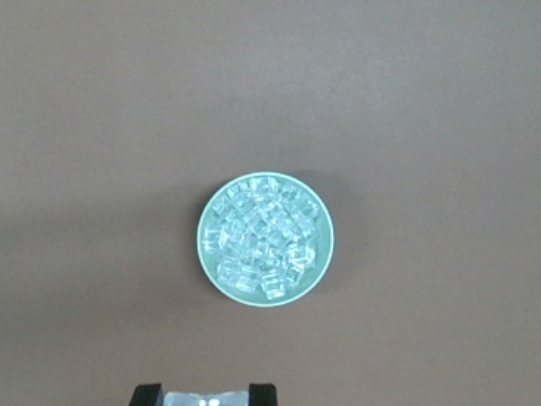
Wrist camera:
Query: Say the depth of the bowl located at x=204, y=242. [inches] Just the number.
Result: 22.4
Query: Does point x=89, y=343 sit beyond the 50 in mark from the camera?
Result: no
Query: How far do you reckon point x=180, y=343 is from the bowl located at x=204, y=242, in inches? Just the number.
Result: 5.2
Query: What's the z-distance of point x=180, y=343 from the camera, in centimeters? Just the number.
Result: 62.6
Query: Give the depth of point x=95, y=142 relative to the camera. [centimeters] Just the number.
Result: 59.3
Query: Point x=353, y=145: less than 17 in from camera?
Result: no
